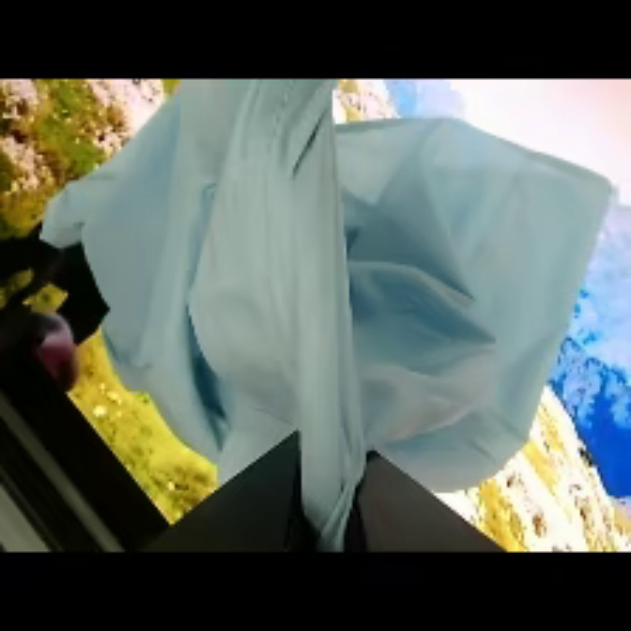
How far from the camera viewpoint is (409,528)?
0.115 meters

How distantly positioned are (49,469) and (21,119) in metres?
0.312

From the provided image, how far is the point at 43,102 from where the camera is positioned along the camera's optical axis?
0.585m

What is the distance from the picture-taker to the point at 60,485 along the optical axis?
52.3 cm

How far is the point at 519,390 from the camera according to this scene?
0.420m

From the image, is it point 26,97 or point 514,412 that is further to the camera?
point 26,97

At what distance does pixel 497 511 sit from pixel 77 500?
1.089 ft

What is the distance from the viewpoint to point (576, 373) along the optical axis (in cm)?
52.8

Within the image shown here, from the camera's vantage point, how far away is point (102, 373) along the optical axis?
1.772ft

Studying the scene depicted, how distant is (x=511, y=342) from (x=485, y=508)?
152mm

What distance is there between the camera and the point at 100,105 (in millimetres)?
584

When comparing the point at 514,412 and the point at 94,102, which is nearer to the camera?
the point at 514,412

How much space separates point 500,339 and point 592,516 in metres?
0.191

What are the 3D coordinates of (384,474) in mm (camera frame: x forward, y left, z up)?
(140, -24, -27)

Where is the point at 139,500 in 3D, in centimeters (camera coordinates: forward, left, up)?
(51.8, 10.9, -12.0)

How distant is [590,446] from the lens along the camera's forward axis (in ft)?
1.699

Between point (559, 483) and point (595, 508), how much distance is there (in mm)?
33

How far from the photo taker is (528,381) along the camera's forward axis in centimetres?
42.1

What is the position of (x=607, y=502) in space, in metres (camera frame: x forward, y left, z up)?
(0.509, -0.260, -0.120)

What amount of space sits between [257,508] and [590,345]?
0.487 m
